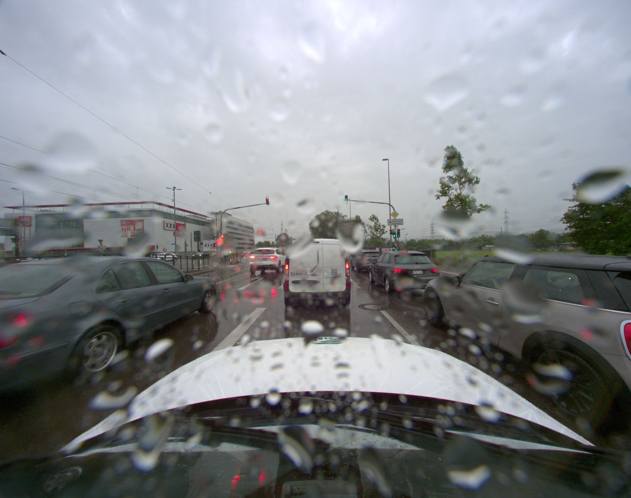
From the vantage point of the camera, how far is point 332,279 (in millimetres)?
5903

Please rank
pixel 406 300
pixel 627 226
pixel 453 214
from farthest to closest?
pixel 627 226
pixel 453 214
pixel 406 300

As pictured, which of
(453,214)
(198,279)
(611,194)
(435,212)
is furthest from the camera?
(611,194)

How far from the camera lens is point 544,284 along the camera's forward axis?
283 cm

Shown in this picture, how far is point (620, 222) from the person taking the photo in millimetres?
25933

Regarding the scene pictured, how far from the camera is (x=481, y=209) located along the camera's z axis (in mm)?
15268

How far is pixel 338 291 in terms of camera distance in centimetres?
587

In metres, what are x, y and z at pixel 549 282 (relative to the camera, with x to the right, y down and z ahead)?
(2.67, 0.40, 2.75)

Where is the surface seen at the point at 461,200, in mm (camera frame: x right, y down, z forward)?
(9659, -3140, 16046)

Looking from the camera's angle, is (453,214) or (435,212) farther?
(435,212)

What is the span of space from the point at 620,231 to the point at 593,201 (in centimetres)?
436

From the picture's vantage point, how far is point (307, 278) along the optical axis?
19.3ft

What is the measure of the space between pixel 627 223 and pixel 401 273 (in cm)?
3860

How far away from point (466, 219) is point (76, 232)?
30.1 metres

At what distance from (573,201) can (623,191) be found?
4.85 m

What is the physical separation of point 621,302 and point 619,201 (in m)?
40.7

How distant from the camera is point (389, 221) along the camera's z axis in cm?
2303

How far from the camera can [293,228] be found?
19.3ft

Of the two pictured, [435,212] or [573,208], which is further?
[573,208]

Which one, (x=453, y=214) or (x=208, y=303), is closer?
(x=208, y=303)

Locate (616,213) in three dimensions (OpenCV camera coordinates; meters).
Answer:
(34.05, -3.92, 27.13)

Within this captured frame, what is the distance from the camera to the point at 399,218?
2303 cm

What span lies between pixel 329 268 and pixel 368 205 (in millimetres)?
18653
